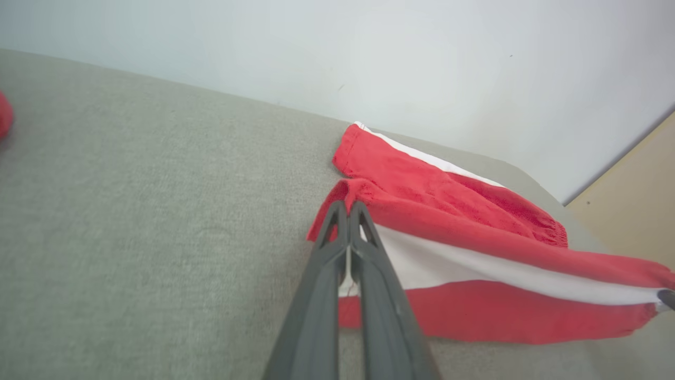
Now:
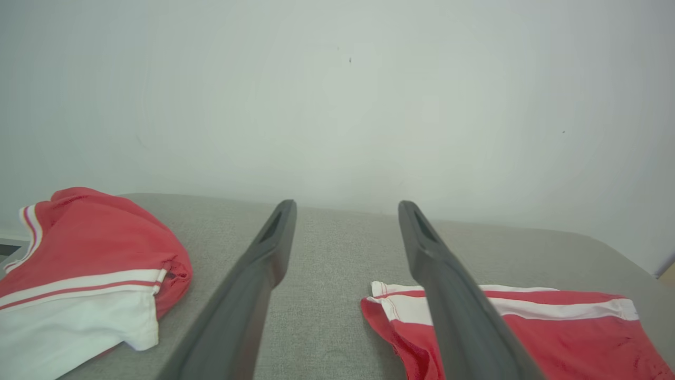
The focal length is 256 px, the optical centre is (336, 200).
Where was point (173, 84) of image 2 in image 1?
out of view
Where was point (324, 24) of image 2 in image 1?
out of view
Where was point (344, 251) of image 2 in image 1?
[252, 133]
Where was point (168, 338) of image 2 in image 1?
out of view
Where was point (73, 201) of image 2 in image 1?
out of view
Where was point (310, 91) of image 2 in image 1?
out of view
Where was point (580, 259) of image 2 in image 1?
[501, 178]
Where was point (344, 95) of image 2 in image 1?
out of view
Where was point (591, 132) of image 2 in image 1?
[534, 61]
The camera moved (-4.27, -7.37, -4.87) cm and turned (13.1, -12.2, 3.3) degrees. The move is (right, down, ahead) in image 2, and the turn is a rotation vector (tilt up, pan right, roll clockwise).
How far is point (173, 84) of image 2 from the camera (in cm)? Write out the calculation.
In image 1: out of view, so can't triangulate
Depth by eye ≈ 47.2 cm
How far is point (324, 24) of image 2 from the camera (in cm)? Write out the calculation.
In image 1: out of view, so can't triangulate
Depth by eye ≈ 46.0 cm
